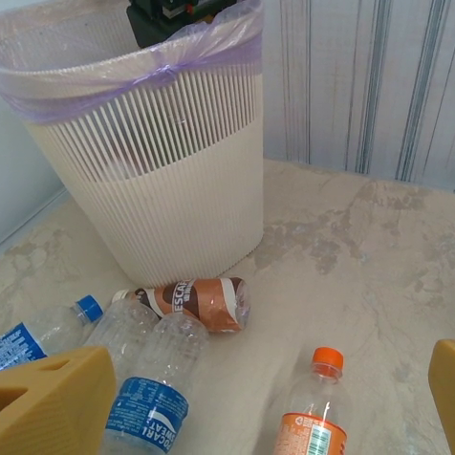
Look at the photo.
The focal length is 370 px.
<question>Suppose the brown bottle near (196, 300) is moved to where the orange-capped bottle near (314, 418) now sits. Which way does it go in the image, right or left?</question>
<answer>Right.</answer>
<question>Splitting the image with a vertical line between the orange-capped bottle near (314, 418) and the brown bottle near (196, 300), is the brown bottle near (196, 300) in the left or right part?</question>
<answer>Left.</answer>
